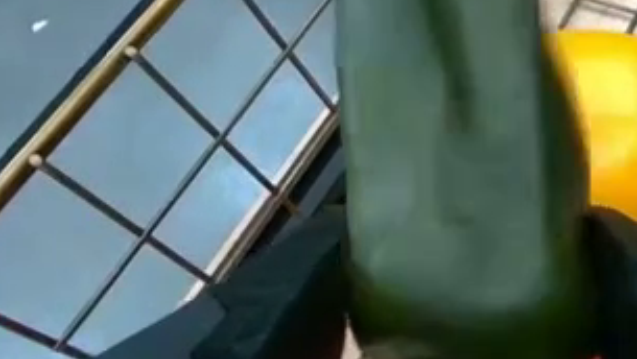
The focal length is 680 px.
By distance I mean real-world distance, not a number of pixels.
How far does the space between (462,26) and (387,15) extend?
10 mm

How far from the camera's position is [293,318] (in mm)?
74

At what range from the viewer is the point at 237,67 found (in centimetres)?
137.8

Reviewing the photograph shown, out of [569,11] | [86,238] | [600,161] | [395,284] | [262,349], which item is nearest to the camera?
[262,349]

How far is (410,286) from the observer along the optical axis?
86mm

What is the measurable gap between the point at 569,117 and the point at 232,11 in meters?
1.437

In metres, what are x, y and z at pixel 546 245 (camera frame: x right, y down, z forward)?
(0.028, 0.008, 0.082)

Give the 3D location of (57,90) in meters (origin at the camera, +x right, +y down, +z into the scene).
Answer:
(-0.553, -0.195, 1.524)

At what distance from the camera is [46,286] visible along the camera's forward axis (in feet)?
4.242

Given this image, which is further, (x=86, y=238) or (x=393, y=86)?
(x=86, y=238)

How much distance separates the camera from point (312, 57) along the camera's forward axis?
1.278 meters

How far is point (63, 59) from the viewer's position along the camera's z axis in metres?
1.566

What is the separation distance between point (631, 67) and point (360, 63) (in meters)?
0.112

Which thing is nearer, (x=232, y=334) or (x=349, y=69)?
(x=232, y=334)

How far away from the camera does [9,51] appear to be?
1.647 m

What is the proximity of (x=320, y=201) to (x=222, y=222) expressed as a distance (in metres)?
0.991

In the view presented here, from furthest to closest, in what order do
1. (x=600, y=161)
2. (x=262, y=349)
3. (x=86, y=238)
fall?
(x=86, y=238)
(x=600, y=161)
(x=262, y=349)

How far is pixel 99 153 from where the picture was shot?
4.577 ft

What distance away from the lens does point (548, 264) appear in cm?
8.2

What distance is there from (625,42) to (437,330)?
0.128 metres

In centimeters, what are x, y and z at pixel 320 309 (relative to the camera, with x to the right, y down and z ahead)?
(0.1, 1.6, 8.5)

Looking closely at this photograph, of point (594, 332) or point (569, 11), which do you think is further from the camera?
point (569, 11)

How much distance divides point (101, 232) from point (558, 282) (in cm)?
129.2
